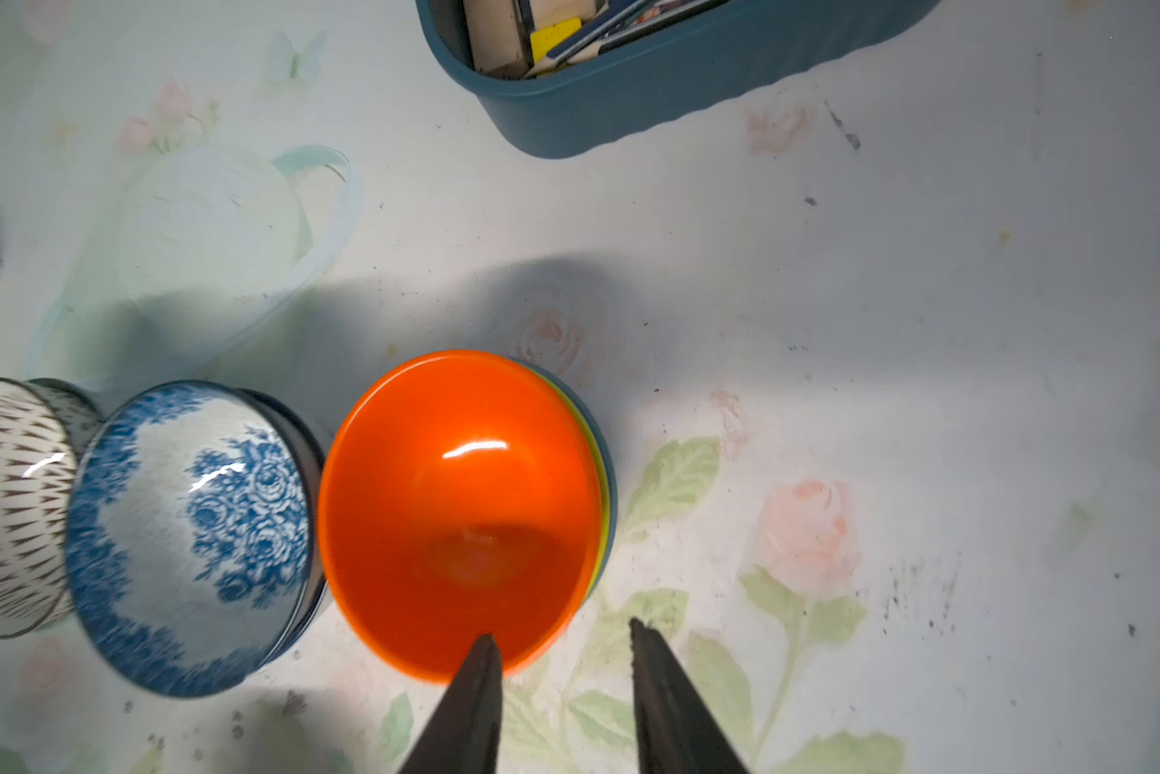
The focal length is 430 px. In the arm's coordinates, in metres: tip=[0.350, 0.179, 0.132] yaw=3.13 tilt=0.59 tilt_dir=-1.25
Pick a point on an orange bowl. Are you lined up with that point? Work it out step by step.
Orange bowl: at (461, 509)
Spot straight below the gripper: (591, 566)
Gap right in the image: about -0.062 m
Gap up in the image: about 0.012 m
Image right, in the arm's axes = (cos(yaw), sin(yaw)) = (cos(3.13), sin(3.13)) = (-1.000, 0.012)
Image up, in the arm's axes = (-sin(yaw), cos(yaw)) = (-0.012, -1.000)
Move = gap right * image right + gap up * image up = -0.062 * (-1.000, 0.012) + 0.012 * (-0.012, -1.000) = (0.062, -0.013) m
New position = tip + move = (0.350, 0.179) + (0.062, -0.013) = (0.412, 0.166) m
Distance to move = sqrt(0.062^2 + (-0.013)^2) = 0.063 m
Lined up (within 0.02 m)? 0.063 >= 0.02, so no
